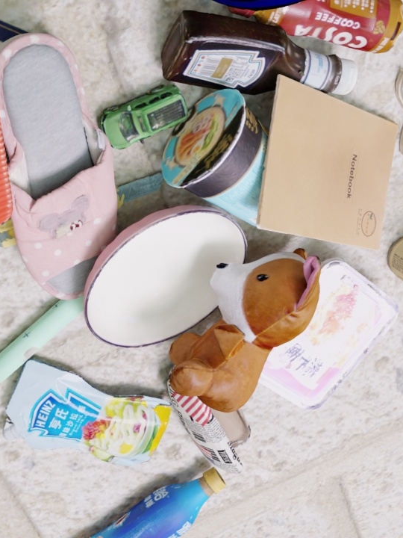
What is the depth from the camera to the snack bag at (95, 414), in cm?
80.8
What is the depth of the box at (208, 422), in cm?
82.8
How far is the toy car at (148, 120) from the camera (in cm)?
68.5
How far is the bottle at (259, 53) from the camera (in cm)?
67.5
